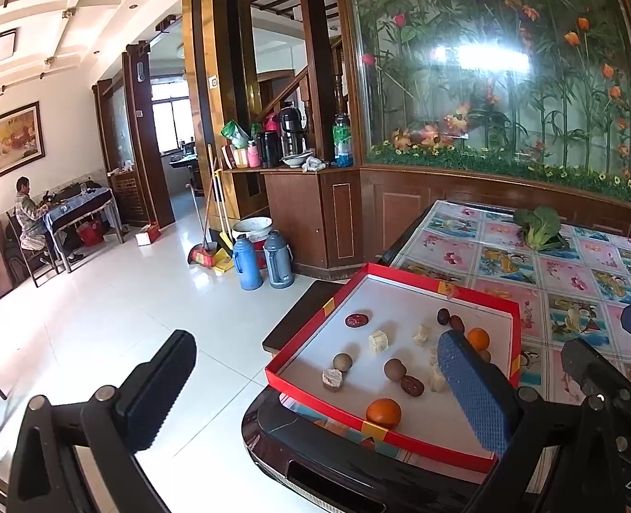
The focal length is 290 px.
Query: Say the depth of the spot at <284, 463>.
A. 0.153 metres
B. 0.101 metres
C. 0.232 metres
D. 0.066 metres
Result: C
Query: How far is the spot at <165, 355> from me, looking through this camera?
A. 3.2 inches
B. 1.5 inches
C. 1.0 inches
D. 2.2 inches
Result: A
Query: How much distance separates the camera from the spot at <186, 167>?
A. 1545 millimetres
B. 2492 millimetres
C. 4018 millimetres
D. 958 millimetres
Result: C
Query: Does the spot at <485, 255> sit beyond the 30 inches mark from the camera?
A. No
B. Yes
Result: A
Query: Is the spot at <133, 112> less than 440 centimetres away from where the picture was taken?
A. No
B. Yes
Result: B
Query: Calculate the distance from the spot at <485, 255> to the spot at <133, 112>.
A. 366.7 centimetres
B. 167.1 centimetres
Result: A
